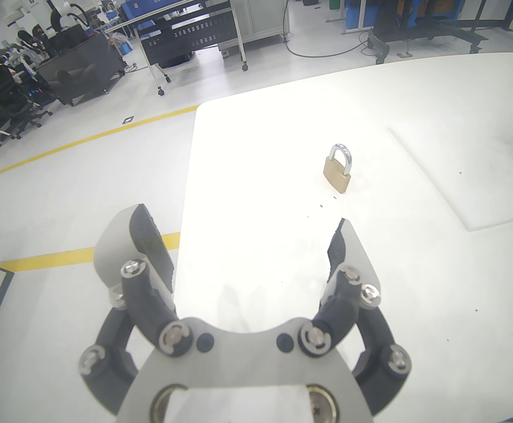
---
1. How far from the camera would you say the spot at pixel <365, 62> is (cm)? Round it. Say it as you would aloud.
One hundred seventy-seven centimetres
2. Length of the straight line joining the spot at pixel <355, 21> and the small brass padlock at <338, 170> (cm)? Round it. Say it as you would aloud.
Three hundred thirty-eight centimetres
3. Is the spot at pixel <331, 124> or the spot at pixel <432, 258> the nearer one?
The spot at pixel <432, 258>
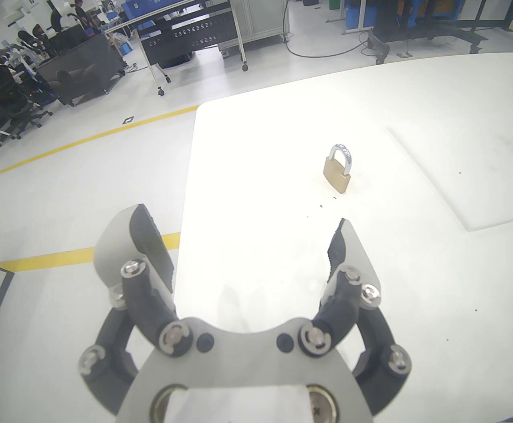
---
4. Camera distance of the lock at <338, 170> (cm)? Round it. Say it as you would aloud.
Twenty-five centimetres
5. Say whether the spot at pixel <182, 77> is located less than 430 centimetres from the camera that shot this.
Yes
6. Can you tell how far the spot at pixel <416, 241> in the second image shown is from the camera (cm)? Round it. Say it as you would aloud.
Twenty-one centimetres
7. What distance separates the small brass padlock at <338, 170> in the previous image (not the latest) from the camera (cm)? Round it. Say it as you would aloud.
Twenty-five centimetres
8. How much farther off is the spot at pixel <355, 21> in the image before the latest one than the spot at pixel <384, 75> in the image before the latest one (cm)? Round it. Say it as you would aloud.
One hundred eighty-eight centimetres
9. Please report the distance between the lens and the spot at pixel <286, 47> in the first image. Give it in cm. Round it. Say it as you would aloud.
Two hundred forty-two centimetres
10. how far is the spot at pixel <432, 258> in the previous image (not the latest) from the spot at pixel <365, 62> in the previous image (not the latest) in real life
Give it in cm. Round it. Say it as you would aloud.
Two hundred thirty-seven centimetres
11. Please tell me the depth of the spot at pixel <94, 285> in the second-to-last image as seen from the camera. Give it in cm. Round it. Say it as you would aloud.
One hundred six centimetres
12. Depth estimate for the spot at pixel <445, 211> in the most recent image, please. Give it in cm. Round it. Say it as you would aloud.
Twenty-two centimetres
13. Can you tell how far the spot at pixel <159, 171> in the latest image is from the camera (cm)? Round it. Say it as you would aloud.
One hundred fifty-four centimetres
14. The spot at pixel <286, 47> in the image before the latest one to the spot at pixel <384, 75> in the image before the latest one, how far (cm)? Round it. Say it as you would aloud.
Two hundred seventy-five centimetres
